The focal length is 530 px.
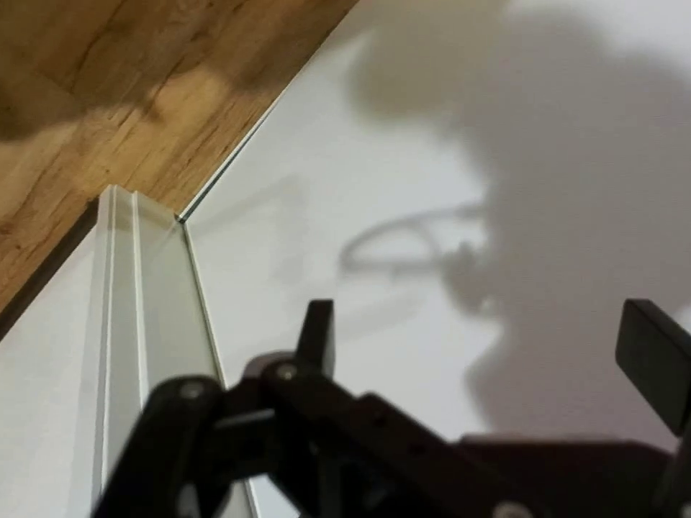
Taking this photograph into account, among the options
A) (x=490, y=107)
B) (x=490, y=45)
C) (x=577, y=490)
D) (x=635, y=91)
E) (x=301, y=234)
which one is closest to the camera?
(x=577, y=490)

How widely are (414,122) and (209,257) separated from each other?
0.492m

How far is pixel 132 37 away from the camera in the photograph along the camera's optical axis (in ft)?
3.556

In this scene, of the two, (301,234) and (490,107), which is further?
(301,234)

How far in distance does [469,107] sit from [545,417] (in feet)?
1.417

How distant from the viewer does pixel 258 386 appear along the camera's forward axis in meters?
0.114

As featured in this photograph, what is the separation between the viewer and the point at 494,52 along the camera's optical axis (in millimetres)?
718

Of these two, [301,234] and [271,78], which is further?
[271,78]

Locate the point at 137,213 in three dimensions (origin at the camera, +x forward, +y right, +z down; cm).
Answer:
(113.9, -43.5, -9.6)

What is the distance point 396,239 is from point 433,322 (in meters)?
0.149

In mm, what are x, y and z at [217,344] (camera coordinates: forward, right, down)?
(834, -198, 133)

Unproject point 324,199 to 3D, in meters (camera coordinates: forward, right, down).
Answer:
(0.833, -0.033, -0.093)

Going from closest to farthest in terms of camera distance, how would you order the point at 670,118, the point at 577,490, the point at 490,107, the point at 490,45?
the point at 577,490 → the point at 670,118 → the point at 490,107 → the point at 490,45

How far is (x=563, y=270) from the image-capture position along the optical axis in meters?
0.455

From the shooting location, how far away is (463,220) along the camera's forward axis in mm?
581

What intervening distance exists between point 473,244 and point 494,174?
0.302 feet

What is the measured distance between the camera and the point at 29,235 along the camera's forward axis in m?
1.187

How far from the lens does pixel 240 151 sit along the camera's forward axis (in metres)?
1.241

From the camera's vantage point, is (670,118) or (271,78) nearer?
(670,118)

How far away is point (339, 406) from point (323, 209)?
2.400ft

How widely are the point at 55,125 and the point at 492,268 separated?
980mm

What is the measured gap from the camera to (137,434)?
0.097m

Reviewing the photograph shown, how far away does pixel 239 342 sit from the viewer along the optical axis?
2.589 ft
